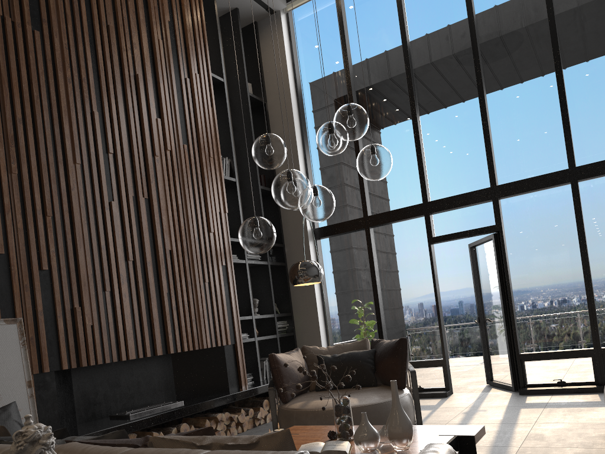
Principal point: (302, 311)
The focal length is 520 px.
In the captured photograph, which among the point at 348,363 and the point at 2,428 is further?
the point at 348,363

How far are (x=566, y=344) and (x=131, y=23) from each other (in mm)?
5963

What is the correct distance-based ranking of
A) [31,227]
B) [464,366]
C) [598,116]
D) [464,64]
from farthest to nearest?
[464,366] > [464,64] > [598,116] > [31,227]

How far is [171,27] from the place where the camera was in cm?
594

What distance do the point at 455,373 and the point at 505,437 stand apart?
4512 millimetres

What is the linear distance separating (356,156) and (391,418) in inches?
201

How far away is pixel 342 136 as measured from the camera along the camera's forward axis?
287cm

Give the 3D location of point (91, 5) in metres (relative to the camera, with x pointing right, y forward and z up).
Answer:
(-2.04, 5.01, 2.96)

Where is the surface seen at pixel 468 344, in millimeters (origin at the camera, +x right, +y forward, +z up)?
(3586, 11149, -726)

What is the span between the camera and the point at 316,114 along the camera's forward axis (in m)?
7.64

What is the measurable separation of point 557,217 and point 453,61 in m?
2.40

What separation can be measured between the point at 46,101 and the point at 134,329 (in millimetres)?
2137

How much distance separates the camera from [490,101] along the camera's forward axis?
636 cm

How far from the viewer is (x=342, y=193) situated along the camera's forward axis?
7465 mm

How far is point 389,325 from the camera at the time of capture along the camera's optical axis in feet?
23.5

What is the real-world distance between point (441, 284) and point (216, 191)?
1949cm

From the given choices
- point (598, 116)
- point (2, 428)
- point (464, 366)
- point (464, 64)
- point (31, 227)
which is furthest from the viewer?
point (464, 366)

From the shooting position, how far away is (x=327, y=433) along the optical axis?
363cm

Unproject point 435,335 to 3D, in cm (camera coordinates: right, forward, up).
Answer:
(175, 684, -32)

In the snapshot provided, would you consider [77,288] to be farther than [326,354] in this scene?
No

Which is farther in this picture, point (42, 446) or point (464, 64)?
point (464, 64)

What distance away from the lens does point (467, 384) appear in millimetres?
7390

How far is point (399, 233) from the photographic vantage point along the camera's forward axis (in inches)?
277
